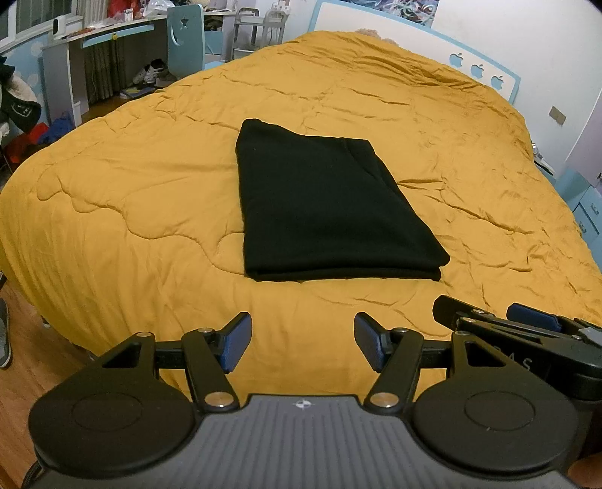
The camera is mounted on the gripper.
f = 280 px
Prompt: Tell me the distance from the viewpoint to the spot at (197, 37). In mm, please.
Response: 913 mm

Prompt: Which is further off, the black garment near (323, 210) or the spot at (254, 128)?
Response: the spot at (254, 128)

Prompt: Give me the range from the camera to the spot at (519, 142). In mm, please.
Response: 1179 mm

Prompt: What is the distance between the camera and the spot at (137, 191) (mm)?
Response: 318 mm

Prompt: Taking the spot at (403, 309) as the reference, how far behind it is the spot at (353, 228) in depth (mm)?
Response: 55 mm

